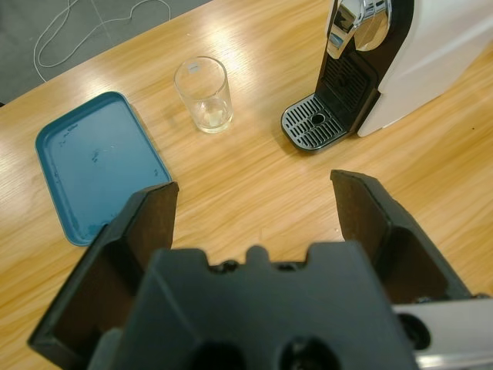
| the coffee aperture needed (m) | 0.07 |
